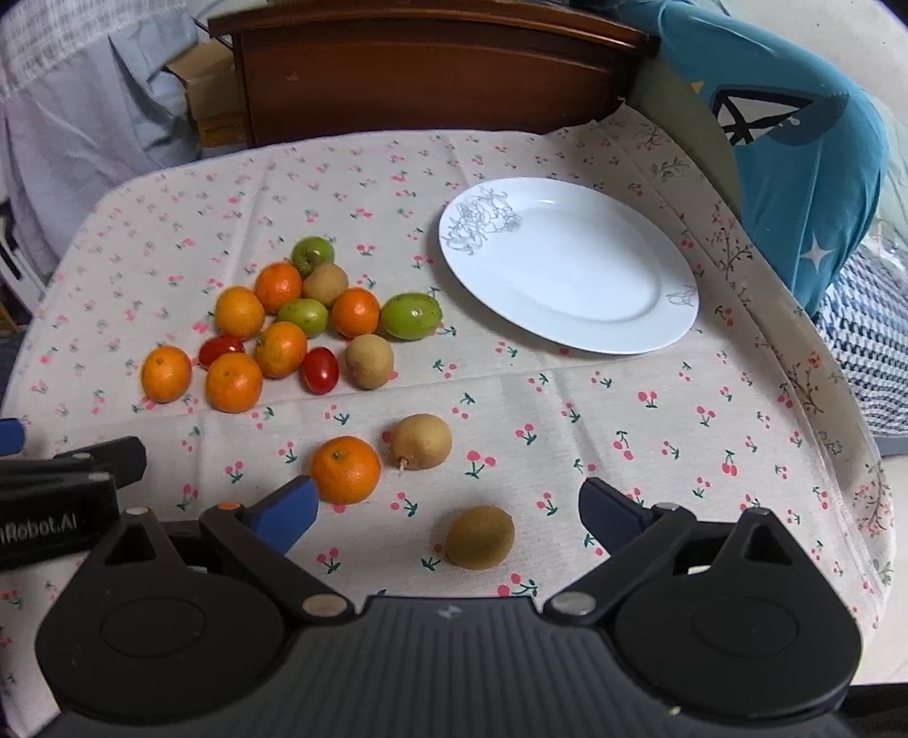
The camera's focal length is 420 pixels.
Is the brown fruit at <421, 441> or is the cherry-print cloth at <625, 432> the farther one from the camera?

cherry-print cloth

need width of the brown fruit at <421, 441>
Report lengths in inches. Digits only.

1.2

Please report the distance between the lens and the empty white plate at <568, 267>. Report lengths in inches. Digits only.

11.8

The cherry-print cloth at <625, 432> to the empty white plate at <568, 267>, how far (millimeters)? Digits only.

136

